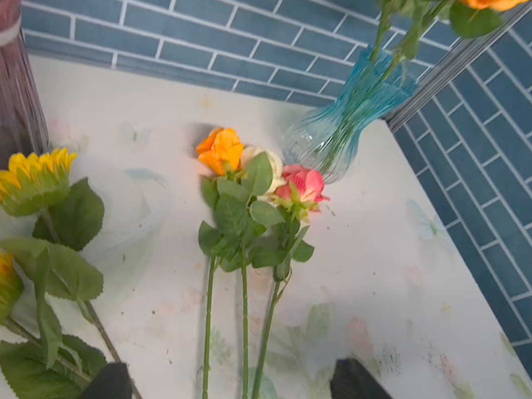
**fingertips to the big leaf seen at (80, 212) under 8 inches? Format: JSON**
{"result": false}

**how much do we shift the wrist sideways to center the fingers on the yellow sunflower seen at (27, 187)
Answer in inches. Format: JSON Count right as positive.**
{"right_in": -7.3}

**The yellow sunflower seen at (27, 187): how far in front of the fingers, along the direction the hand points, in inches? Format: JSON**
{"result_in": 8.1}

